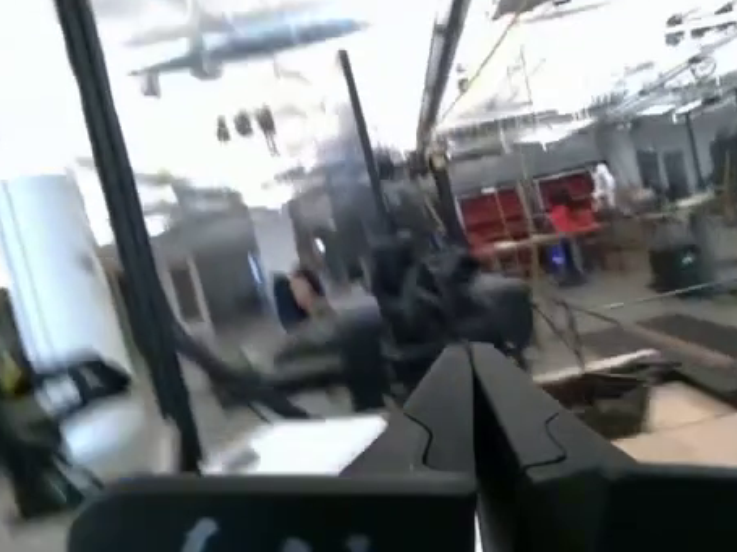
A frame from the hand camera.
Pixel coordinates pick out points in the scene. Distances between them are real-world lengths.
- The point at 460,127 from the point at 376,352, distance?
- distance from the point at 460,127 to the point at 376,352 is roughly 348 cm
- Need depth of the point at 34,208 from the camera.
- From the viewpoint of this photo, the point at 34,208 is 340 cm away.
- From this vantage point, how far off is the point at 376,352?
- The range from the camera to the point at 376,352 is 120 cm.
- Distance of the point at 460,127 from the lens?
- The point at 460,127 is at a depth of 430 cm.
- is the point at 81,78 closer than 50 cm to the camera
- nope
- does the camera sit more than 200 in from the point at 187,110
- nope
